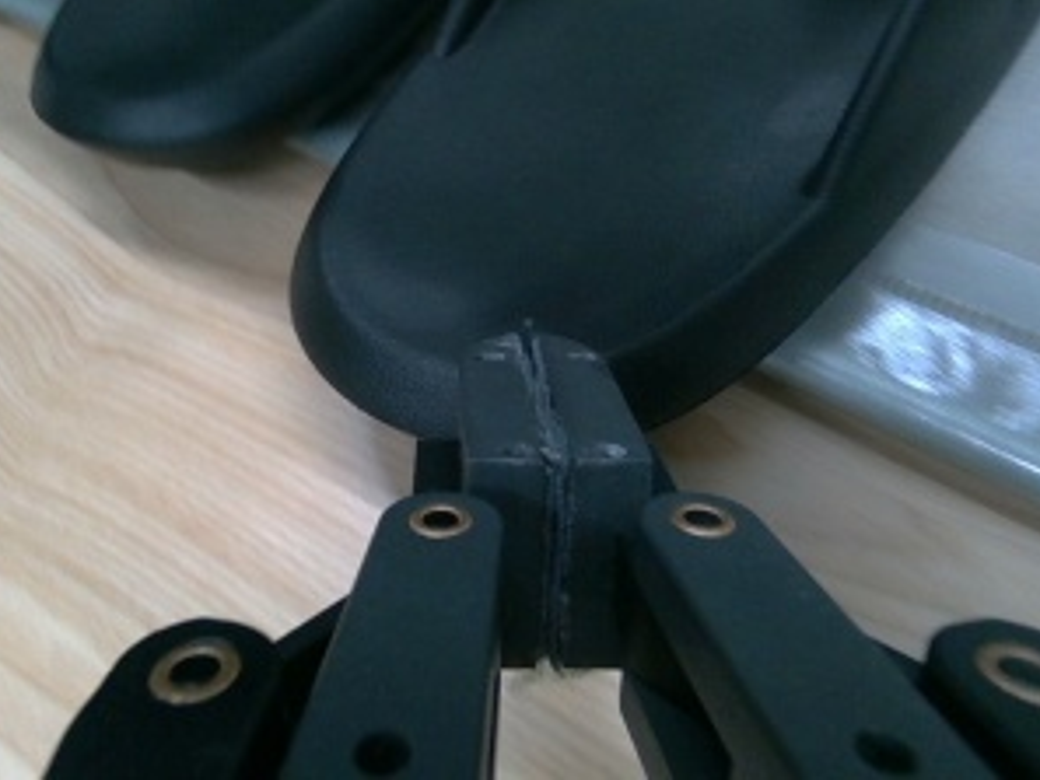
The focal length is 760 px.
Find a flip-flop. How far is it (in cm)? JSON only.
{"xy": [215, 36], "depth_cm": 16.9}
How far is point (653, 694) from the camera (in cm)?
7.1
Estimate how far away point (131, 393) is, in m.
0.173
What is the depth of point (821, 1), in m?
0.132
